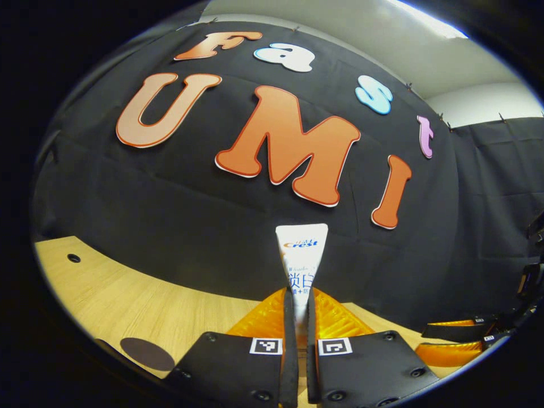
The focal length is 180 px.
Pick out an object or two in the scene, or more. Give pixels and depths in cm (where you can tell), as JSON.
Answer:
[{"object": "coaster", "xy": [147, 354]}, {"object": "desktop", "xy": [125, 301]}, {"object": "white toothpaste tube", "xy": [302, 252], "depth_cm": 13.6}]

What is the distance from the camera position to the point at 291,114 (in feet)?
1.590

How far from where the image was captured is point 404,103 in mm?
590

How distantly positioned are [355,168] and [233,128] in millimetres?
421

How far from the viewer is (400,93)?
58.4 cm

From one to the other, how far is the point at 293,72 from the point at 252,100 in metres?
0.214

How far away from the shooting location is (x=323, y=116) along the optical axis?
51.2 cm

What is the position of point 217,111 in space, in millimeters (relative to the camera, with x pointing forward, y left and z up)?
(444, 166, 297)

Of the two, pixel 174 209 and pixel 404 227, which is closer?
pixel 174 209

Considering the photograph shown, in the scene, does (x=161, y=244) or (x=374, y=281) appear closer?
(x=161, y=244)

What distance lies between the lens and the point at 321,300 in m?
0.106

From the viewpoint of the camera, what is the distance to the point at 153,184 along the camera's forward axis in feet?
1.417

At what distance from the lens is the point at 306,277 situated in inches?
4.77

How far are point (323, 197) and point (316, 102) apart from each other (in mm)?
364

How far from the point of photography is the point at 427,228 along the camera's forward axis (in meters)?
0.662

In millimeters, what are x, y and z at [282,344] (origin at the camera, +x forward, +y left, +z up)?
(60, -1, -73)

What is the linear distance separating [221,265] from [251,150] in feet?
1.297
